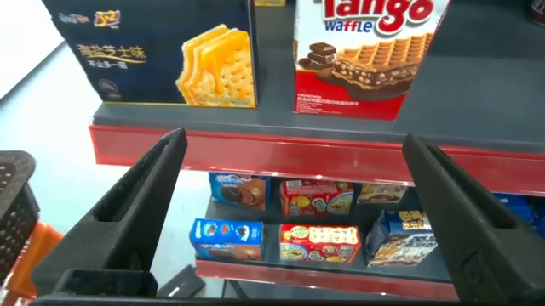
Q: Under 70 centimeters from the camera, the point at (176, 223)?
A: no
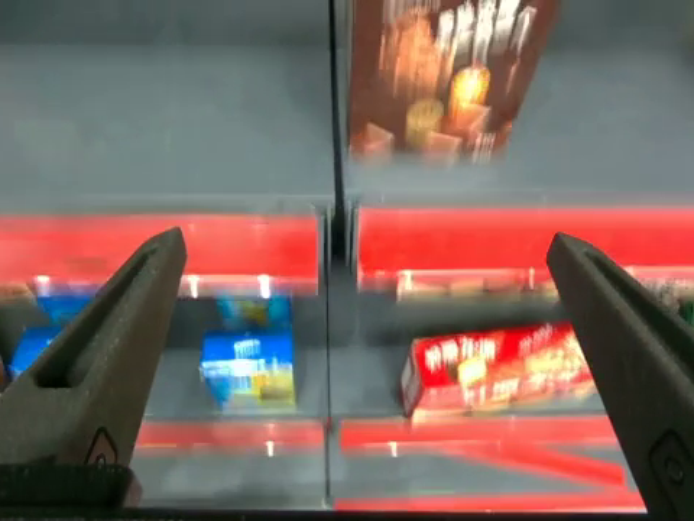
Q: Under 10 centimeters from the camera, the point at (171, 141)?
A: no
